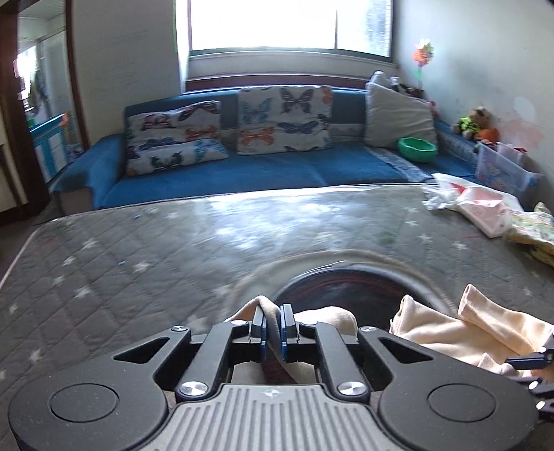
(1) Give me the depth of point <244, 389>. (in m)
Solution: I'd estimate 0.059 metres.
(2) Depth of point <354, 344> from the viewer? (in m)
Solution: I'd estimate 0.088 metres.
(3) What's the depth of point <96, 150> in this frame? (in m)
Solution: Close to 1.247 metres.
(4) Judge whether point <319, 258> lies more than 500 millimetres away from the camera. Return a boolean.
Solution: False
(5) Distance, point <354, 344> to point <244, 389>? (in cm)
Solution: They're about 4.6 centimetres apart.
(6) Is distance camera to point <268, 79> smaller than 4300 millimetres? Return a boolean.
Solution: True
